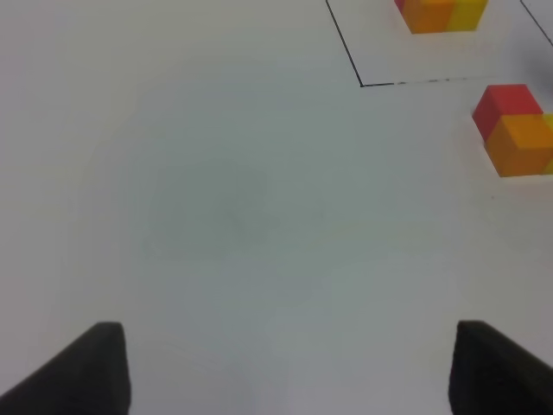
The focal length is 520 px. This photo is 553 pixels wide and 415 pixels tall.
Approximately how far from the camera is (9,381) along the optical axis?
1.121ft

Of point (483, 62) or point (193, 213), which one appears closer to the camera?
point (193, 213)

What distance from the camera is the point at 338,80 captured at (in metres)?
0.547

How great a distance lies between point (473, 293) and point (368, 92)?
0.774 ft

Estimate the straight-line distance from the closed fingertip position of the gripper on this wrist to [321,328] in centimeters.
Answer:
26.3

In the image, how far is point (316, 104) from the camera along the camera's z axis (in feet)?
1.718

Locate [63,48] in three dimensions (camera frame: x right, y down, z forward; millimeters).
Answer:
(-225, -168, 548)

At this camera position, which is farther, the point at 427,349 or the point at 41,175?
the point at 41,175

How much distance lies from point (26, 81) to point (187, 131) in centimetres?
17.0

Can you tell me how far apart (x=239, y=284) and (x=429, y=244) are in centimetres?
15.8

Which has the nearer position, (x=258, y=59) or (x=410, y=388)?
(x=410, y=388)

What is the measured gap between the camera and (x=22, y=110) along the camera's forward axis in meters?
0.492

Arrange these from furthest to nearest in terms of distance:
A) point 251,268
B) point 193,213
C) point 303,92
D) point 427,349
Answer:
point 303,92, point 193,213, point 251,268, point 427,349

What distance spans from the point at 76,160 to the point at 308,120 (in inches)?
8.47

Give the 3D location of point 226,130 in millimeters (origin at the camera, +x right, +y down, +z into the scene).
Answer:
(-51, -76, 494)

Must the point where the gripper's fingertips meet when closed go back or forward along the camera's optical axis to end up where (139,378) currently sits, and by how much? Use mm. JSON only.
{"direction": "forward", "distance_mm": 226}

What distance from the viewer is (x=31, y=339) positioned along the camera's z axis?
0.360 m

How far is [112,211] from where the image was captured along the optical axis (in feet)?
1.410

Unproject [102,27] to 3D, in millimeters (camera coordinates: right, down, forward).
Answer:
(-194, -199, 574)

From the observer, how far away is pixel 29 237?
410mm

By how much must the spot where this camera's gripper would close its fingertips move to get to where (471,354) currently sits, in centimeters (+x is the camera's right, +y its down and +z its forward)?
(3.7, 0.0, -1.2)

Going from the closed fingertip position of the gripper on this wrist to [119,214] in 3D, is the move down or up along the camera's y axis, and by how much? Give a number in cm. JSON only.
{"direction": "up", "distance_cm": 2.7}

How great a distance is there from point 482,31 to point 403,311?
385 millimetres

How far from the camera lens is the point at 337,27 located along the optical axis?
1.977 feet

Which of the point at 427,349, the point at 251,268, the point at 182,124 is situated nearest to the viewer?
the point at 427,349

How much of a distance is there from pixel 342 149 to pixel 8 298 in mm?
301

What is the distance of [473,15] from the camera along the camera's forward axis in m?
0.591
